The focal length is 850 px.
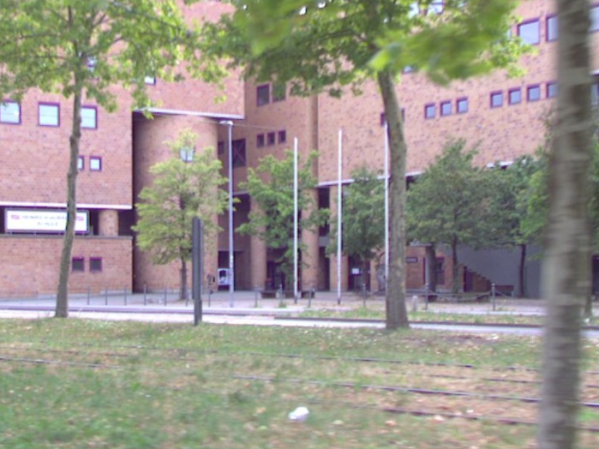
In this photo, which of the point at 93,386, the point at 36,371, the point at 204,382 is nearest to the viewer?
the point at 93,386

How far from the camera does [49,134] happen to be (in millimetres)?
54873

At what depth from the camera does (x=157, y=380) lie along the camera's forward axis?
10.7m

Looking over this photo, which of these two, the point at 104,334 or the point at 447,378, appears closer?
the point at 447,378

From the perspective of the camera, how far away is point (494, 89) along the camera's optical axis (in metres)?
53.9

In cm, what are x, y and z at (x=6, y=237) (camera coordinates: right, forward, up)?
(-1876, 5308, -81)

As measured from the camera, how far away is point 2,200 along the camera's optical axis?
53.0 m

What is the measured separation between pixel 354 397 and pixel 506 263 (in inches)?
1692

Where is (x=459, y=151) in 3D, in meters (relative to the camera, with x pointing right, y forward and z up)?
(7.55, 42.28, 3.37)

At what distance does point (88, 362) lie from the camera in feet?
43.7

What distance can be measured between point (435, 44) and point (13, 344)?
14.6 m

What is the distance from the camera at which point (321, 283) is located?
2896 inches

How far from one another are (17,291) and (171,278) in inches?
425

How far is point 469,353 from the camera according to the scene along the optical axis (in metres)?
14.3

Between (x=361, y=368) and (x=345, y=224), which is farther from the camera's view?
(x=345, y=224)

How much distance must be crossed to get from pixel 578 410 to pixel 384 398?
192 cm

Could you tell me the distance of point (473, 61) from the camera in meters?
4.69

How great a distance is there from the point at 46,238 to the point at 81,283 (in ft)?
29.4

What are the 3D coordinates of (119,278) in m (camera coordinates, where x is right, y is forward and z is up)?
(-12.18, 56.66, -3.49)

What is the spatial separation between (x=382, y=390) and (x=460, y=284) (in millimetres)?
32828

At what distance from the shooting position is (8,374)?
1109 cm

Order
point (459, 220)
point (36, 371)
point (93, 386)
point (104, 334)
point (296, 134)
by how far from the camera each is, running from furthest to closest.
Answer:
1. point (296, 134)
2. point (459, 220)
3. point (104, 334)
4. point (36, 371)
5. point (93, 386)
